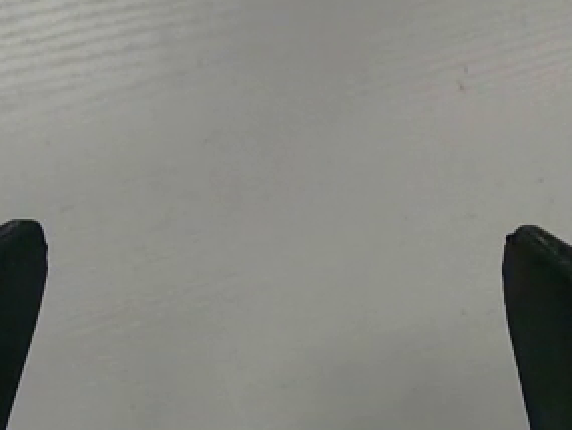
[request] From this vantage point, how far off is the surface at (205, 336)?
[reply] 31.2 cm
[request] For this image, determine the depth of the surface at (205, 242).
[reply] 31.0 cm
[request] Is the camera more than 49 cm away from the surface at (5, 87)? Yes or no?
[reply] no
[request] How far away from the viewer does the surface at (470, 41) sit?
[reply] 31.8 cm
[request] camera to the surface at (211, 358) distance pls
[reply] 31.3 cm
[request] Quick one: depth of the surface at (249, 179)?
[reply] 31.1 cm
